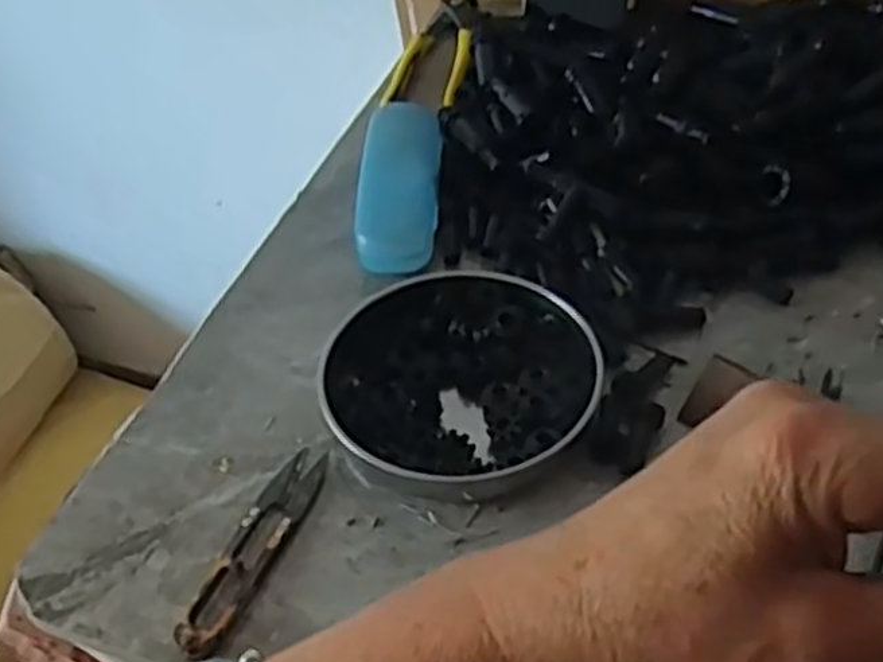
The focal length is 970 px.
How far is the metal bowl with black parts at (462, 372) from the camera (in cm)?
50.1
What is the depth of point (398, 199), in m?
0.607
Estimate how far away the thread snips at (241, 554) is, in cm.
45.3
